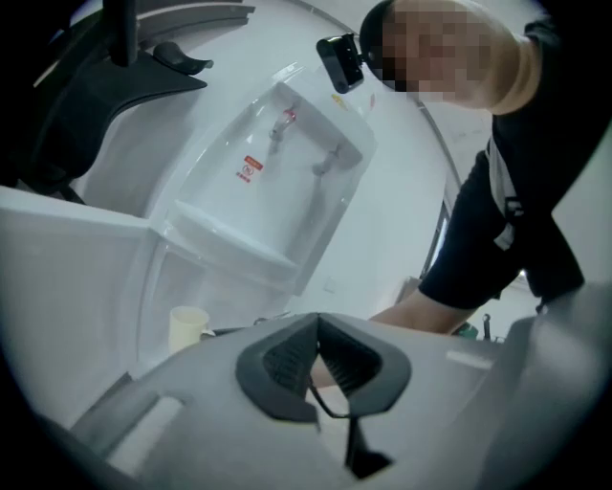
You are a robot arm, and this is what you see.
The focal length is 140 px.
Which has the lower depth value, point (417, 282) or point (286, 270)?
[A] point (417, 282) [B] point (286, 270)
B

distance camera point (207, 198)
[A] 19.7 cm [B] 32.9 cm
A

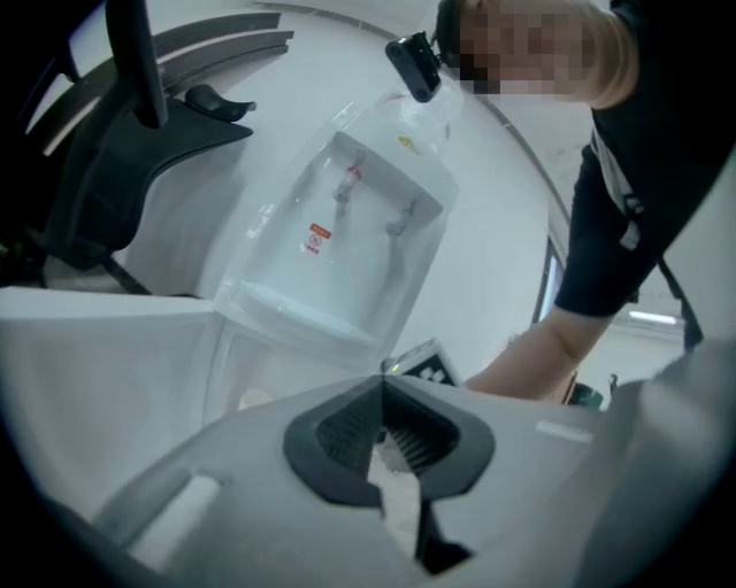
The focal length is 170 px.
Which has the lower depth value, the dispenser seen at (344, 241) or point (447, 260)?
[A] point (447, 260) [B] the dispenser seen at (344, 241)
B

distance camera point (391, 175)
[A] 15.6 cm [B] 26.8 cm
B

